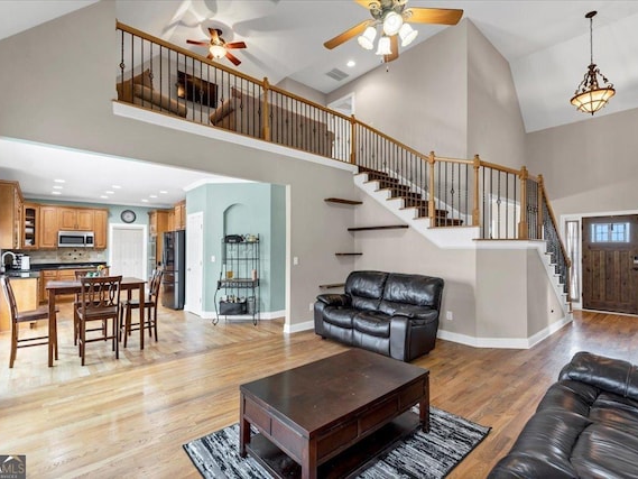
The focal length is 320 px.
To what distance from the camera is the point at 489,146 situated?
653cm

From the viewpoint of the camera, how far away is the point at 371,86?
24.9 ft

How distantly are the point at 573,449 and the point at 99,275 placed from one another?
5.60 m

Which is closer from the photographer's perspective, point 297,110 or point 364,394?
point 364,394

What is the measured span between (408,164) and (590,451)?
590 cm

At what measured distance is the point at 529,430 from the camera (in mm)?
1615

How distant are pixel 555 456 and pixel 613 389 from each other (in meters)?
1.11

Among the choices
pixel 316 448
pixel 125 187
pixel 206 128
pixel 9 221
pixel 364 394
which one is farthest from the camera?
pixel 125 187

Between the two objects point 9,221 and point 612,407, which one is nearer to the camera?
point 612,407

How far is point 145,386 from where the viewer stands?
3.18m

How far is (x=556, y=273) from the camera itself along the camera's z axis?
5506 millimetres

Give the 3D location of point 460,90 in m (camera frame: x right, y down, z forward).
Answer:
(2.60, -2.75, 5.93)

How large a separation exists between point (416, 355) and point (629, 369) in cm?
209

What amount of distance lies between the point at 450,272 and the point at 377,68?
5.18m

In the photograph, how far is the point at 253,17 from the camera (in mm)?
5483

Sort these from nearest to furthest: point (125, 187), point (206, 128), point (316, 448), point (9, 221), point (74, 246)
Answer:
point (316, 448) < point (206, 128) < point (9, 221) < point (125, 187) < point (74, 246)

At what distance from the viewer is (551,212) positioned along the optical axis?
5.42m

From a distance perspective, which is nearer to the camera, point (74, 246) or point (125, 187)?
point (125, 187)

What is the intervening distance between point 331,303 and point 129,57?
18.6 feet

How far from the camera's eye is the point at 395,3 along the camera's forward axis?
3.00 metres

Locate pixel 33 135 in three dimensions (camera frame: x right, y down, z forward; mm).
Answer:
(-2693, -982, 2954)

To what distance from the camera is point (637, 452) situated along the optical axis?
143cm

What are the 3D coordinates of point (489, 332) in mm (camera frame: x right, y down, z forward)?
(2384, 1303, 4516)
